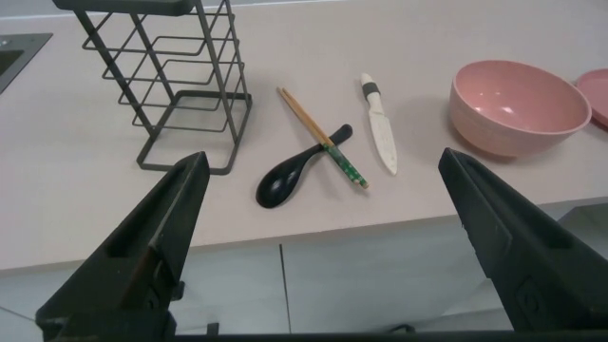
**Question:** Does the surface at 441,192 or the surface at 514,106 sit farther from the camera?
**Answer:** the surface at 514,106

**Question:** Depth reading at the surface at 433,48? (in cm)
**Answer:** 58.8 cm

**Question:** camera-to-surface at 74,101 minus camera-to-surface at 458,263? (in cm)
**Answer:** -7.7 cm

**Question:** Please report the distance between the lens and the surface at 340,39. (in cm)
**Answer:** 60.5 cm

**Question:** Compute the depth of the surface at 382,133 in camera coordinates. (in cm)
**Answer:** 42.3 cm

